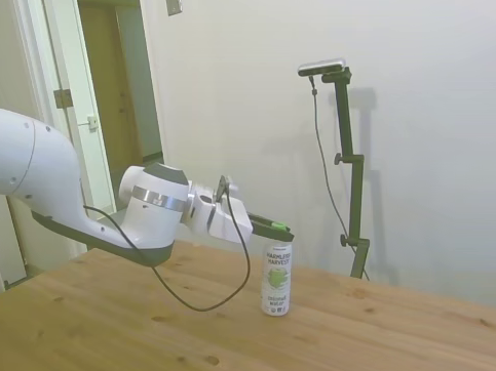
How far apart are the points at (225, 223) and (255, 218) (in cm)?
13.0
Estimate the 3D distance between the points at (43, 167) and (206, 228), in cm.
32.4
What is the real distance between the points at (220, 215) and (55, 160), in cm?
30.9
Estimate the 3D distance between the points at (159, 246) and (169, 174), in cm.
12.3
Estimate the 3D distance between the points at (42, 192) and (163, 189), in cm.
20.5
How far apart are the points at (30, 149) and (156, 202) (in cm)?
22.9
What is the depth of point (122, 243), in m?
0.657
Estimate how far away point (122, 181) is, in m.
0.773
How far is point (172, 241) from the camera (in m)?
0.706
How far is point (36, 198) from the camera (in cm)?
54.7
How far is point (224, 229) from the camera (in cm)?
72.5
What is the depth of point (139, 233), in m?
0.679
